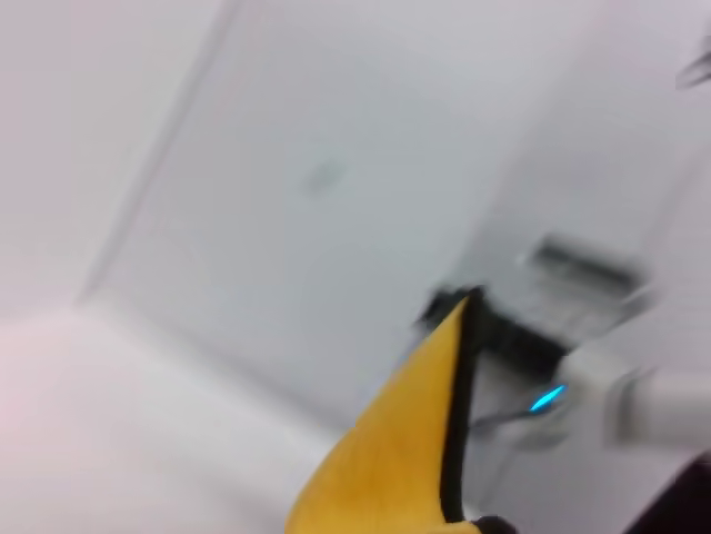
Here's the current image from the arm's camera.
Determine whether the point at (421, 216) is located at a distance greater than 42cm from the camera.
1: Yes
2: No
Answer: 1
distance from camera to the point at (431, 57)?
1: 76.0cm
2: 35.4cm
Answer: 1
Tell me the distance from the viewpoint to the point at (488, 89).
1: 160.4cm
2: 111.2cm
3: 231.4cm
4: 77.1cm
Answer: 4
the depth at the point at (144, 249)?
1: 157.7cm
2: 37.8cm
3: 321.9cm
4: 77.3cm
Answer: 4
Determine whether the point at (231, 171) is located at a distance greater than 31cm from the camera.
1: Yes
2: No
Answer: 1
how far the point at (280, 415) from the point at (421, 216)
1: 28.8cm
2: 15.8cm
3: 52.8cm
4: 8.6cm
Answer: 1
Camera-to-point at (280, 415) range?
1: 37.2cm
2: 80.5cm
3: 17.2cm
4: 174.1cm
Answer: 2
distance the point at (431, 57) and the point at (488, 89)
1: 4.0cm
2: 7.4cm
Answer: 2
